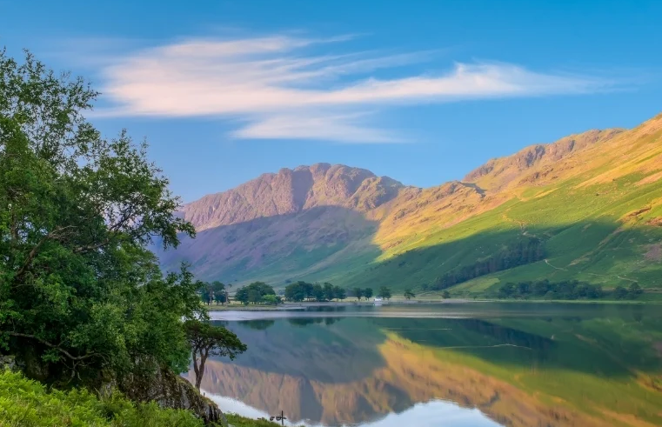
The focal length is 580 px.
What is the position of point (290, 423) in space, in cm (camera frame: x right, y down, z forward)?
(-512, 2712, 7416)

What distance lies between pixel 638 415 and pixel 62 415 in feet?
256

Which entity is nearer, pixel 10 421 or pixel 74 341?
pixel 10 421

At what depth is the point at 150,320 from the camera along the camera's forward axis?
95.2ft

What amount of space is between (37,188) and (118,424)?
1375cm

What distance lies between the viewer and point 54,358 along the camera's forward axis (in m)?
24.6

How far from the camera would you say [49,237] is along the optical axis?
89.8ft

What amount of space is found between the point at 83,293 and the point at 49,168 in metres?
7.56

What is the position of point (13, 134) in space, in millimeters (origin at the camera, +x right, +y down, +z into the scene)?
(-15336, -3811, 28833)

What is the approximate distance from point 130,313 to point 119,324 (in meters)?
3.44

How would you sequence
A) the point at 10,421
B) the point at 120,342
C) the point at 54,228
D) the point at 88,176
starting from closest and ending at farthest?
the point at 10,421
the point at 120,342
the point at 54,228
the point at 88,176

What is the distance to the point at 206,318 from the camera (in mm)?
40449

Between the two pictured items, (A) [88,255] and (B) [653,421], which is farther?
(B) [653,421]

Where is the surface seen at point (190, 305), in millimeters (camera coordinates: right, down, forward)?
(-8418, 5572, 35168)

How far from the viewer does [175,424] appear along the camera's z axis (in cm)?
1945

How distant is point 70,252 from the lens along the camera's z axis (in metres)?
27.2

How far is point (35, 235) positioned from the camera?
2732cm

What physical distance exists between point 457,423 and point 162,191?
53.7 m

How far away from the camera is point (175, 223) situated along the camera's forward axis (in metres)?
36.2

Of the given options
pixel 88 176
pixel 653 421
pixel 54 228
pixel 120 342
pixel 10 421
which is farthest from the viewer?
pixel 653 421

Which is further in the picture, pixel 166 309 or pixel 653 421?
pixel 653 421

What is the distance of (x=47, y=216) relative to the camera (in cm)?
2716

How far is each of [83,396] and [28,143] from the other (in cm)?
1644
